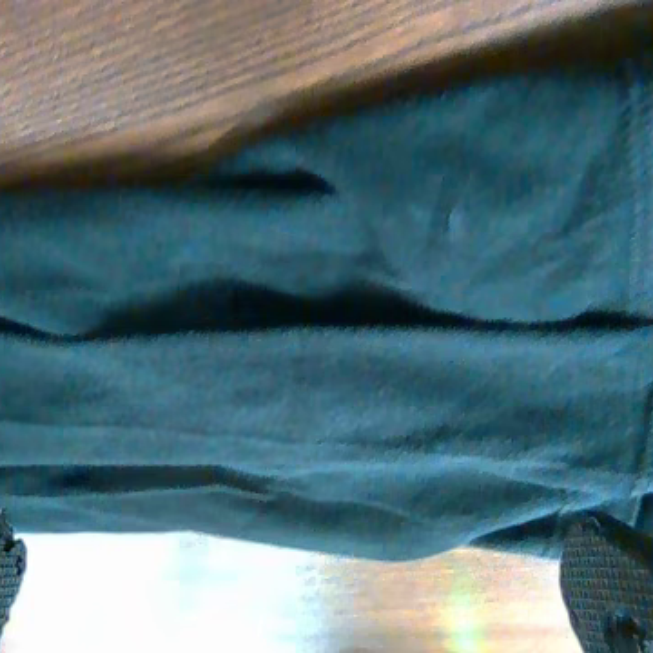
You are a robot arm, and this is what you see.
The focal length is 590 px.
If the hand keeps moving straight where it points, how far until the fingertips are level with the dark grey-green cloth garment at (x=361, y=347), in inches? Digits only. 3.5
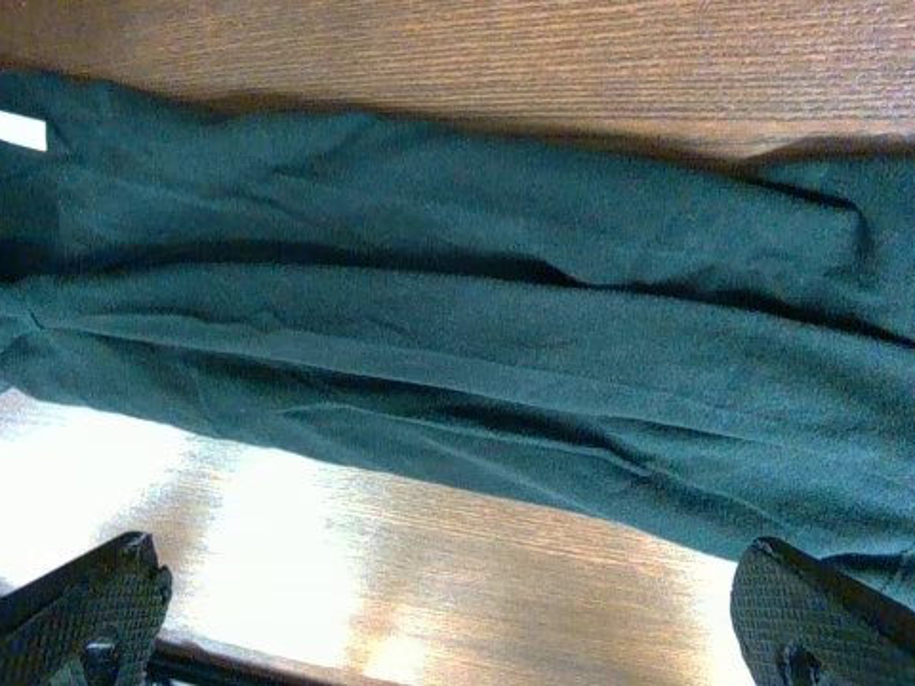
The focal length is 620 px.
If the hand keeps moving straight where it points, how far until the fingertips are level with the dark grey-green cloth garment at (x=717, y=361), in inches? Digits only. 5.9
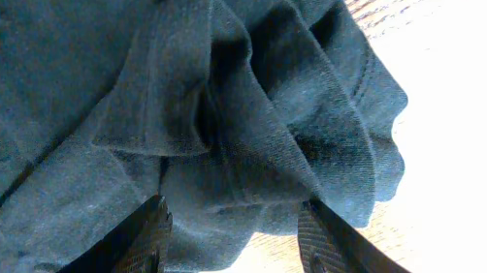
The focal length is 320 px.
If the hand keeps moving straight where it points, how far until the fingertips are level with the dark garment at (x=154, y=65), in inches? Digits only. 0.7
